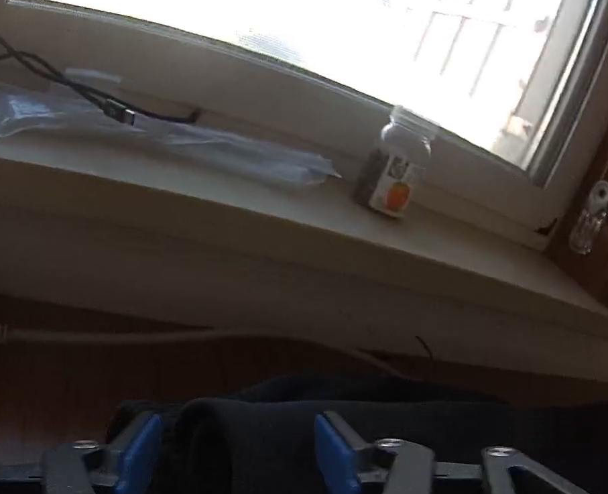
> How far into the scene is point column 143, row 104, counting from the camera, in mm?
361 millimeters
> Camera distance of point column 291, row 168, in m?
0.354 meters
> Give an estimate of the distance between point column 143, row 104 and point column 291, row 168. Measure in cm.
12.6 centimeters
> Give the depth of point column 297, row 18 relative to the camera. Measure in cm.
39.6 centimeters
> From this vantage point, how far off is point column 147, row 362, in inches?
11.9 inches
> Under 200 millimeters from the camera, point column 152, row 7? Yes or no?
no
